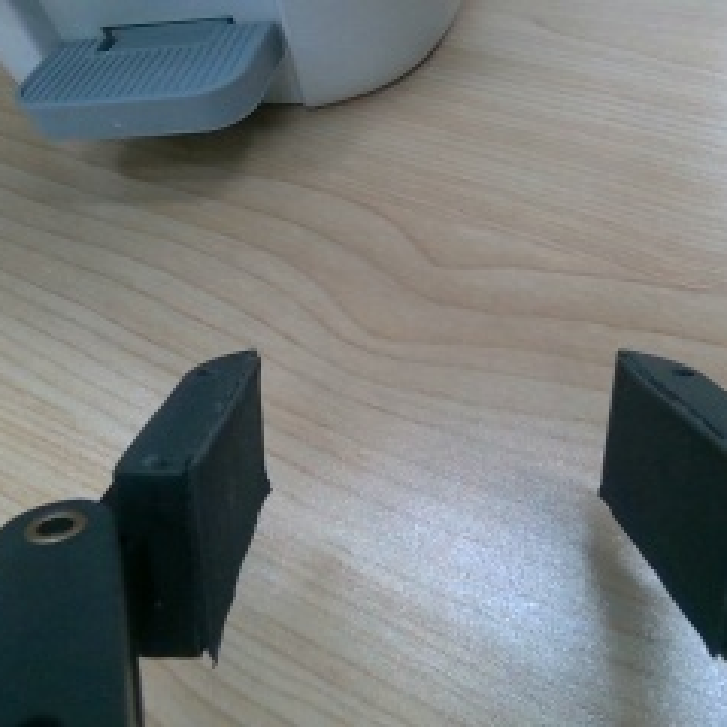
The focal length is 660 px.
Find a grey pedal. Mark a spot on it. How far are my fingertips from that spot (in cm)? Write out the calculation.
Where the fingertips would meet: pixel (429, 401), depth ≈ 11.2 cm
Grey pedal: pixel (168, 80), depth ≈ 16.7 cm
Forward = object depth - fingertip depth = 16.7 - 11.2 = 5.5 cm
Right of the fingertips ≈ -6.2 cm
Down from the fingertips ≈ -7.9 cm
Distance = √(forward² + right² + down²) = √(5.5² + (-6.2)² + (-7.9)²) = 11.4 cm
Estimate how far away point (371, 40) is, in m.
0.188
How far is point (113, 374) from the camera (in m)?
0.155
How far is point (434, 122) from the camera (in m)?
0.192
